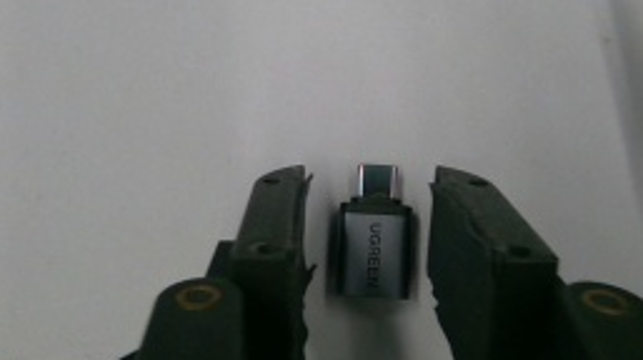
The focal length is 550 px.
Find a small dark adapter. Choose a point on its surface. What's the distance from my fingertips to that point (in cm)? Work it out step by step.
Where the fingertips would meet: at (357, 201), depth ≈ 11.2 cm
Small dark adapter: at (376, 218), depth ≈ 10.7 cm
Forward = object depth - fingertip depth = 10.7 - 11.2 = -0.5 cm
Right of the fingertips ≈ 0.3 cm
Down from the fingertips ≈ 0.3 cm
Distance = √(forward² + right² + down²) = √((-0.5)² + 0.3² + 0.3²) = 0.7 cm
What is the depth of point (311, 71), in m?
0.120
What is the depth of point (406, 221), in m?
0.107
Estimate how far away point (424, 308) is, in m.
0.110
